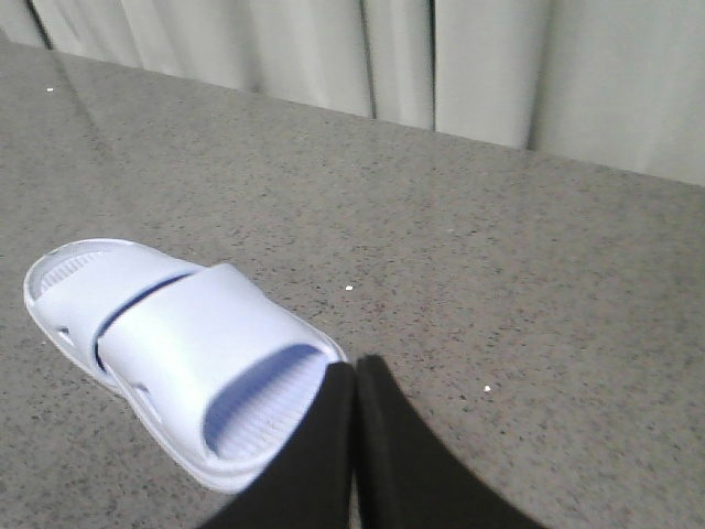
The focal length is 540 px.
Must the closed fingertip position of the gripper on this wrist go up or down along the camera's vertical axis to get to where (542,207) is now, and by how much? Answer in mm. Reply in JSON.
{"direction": "up", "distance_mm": 70}

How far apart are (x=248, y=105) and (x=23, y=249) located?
289 millimetres

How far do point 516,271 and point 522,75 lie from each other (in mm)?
177

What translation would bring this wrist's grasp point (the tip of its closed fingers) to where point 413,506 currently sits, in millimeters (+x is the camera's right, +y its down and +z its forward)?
(6, -2, -53)

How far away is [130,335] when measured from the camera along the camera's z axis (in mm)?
278

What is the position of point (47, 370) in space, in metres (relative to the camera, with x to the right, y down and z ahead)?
(-0.219, 0.084, 0.387)

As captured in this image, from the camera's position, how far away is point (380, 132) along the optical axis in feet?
1.856

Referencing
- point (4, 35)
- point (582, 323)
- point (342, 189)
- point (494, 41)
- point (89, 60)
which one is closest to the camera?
point (582, 323)

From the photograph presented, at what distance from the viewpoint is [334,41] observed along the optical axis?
1.802 feet

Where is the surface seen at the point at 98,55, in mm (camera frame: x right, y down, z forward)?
(-380, -290, 800)

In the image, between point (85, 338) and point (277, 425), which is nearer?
point (277, 425)

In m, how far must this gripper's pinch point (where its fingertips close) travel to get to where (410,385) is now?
0.234

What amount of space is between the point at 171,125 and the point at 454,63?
1.114 ft

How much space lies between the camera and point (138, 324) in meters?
0.279

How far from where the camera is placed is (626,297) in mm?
373

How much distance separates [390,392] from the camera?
0.095m

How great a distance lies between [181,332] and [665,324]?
0.985 feet

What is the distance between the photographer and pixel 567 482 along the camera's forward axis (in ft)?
0.948

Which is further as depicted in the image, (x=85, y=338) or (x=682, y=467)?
(x=85, y=338)

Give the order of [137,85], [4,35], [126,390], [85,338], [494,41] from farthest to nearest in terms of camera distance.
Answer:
[4,35]
[137,85]
[494,41]
[85,338]
[126,390]

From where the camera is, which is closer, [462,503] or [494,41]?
[462,503]

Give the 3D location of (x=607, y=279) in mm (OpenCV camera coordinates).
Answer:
(179, 19, 387)

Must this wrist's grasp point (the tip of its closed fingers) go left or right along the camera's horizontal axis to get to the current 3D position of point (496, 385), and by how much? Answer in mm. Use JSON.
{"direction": "right", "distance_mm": 86}

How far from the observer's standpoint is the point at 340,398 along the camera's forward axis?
9.4 centimetres

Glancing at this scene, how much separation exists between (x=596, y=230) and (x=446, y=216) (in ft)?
0.383

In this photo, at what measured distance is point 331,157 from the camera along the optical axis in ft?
1.788

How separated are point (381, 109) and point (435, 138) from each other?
0.239 ft
